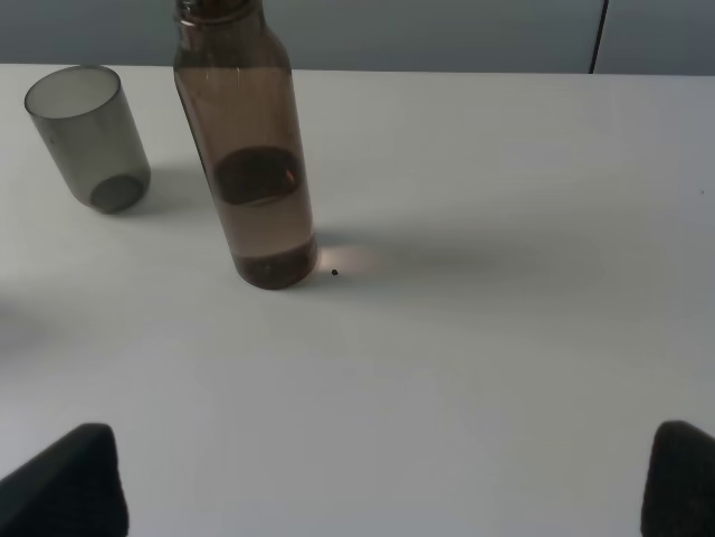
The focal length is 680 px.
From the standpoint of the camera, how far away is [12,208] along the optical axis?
0.544 m

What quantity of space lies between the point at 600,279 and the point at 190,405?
290 mm

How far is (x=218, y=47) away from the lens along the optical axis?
0.339 meters

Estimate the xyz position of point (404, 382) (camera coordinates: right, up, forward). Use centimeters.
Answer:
(2.8, -7.1, 43.0)

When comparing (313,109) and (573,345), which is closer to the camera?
(573,345)

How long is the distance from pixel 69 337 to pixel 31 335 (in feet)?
0.086

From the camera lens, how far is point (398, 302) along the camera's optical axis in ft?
1.547

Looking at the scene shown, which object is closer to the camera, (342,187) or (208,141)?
(208,141)

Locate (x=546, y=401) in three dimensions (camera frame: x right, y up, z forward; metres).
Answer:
(0.115, -0.080, 0.419)

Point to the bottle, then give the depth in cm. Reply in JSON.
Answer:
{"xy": [251, 157], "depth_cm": 38.5}

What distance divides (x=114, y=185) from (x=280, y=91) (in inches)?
8.57

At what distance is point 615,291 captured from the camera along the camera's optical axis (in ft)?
1.555

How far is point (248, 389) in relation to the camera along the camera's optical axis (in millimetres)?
429

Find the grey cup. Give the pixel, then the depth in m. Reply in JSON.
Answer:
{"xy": [88, 137], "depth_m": 0.489}

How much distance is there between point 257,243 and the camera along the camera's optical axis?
1.453 ft

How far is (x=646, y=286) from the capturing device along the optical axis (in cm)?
47.6

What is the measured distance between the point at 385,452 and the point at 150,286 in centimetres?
20.9

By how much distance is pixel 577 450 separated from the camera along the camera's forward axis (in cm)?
39.9
